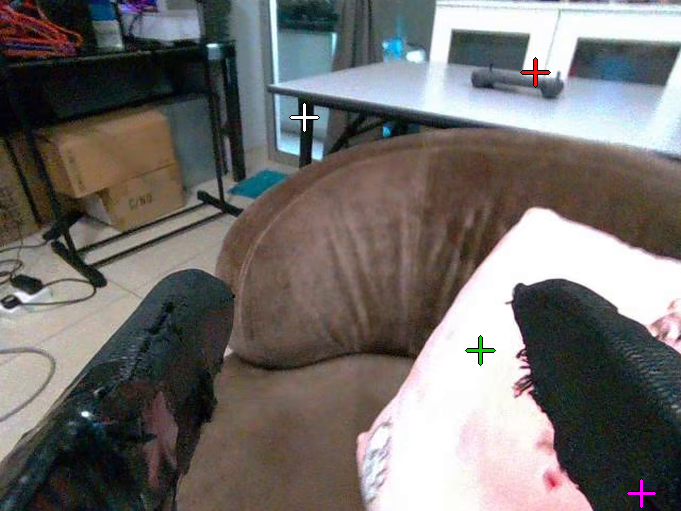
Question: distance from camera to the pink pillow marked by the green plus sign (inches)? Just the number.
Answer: 15.0

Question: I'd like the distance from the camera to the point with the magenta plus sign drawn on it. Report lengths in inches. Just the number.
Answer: 2.5

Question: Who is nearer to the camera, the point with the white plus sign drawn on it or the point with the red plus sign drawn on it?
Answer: point with the white plus sign drawn on it

